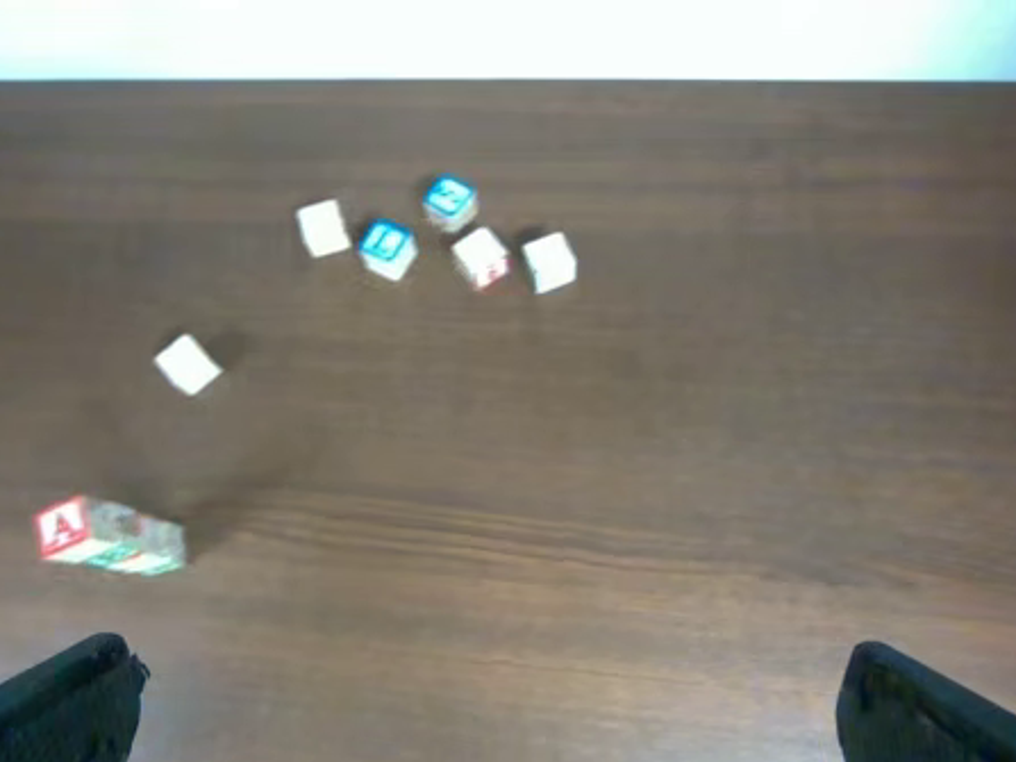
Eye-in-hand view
From where the picture was taken, the block at (94, 533) is about 44 centimeters away.
For the block at (94, 533), the width is 4 centimeters.
